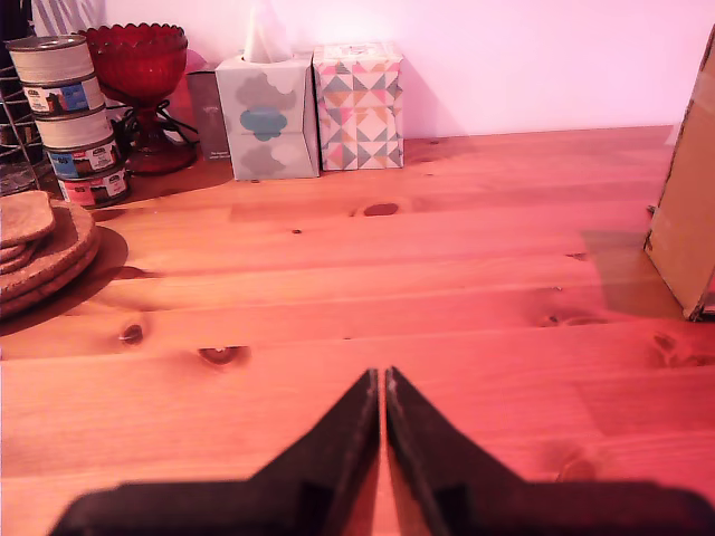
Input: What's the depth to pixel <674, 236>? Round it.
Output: About 15 inches.
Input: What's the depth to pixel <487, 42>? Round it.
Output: About 27 inches.
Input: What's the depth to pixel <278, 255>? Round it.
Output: About 18 inches.
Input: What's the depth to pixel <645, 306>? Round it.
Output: About 15 inches.
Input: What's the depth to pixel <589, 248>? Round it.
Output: About 18 inches.
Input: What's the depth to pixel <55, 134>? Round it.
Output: About 20 inches.
